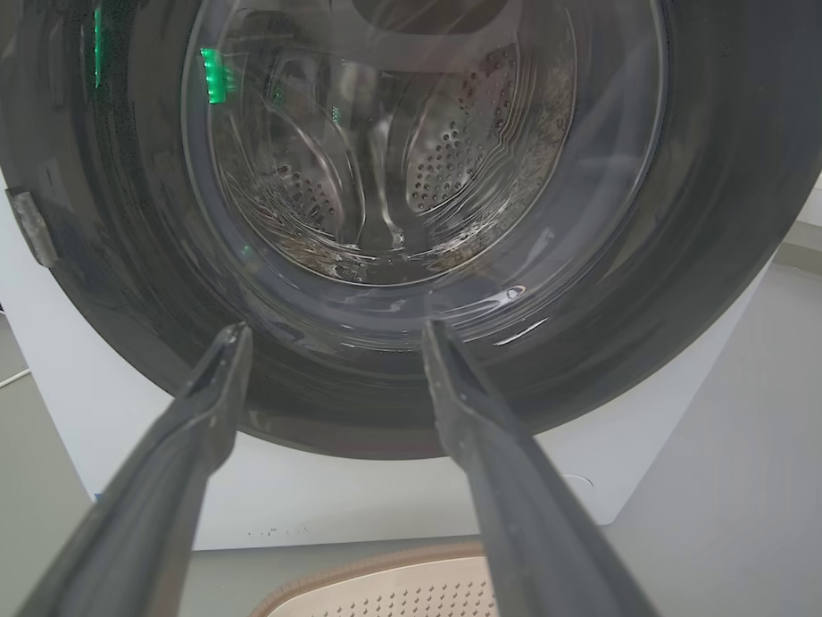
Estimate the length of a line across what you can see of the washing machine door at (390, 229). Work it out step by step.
Real size: about 48.8 cm
Endpoints: (21, 229), (788, 229)
Apparent size = 788 - 21 = 767 px
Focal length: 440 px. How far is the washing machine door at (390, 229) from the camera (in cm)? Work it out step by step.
Distance from the camera = focal length * real size / apparent size = 440 * 48.8 / 767 = 28.0 cm
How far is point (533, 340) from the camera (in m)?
0.350
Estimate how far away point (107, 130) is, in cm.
25.0
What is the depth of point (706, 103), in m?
0.256
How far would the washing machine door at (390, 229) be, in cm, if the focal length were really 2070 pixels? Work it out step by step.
Distance from the camera = focal length * real size / apparent size = 2070 * 48.8 / 767 = 131.7 cm
